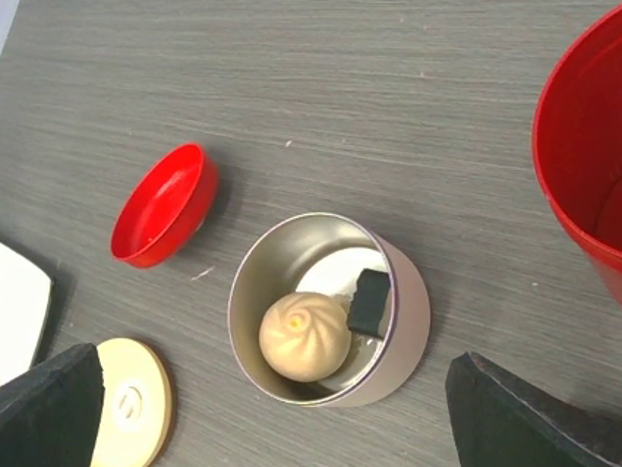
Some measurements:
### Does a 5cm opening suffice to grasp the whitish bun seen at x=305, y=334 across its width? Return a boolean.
false

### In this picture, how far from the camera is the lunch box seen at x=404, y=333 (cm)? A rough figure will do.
36

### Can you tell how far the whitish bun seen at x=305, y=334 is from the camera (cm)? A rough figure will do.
39

